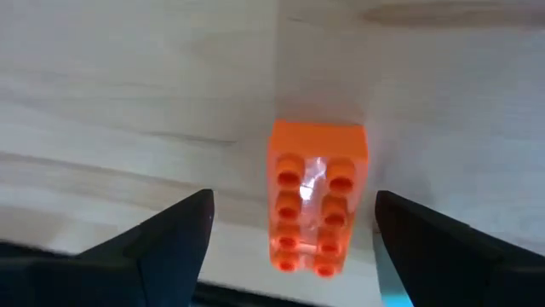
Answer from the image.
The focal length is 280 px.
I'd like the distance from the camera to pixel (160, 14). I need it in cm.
8.2cm
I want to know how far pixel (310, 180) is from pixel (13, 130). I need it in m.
0.136m
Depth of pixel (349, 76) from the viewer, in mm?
84mm
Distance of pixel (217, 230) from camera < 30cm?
yes
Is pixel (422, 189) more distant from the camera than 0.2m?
no
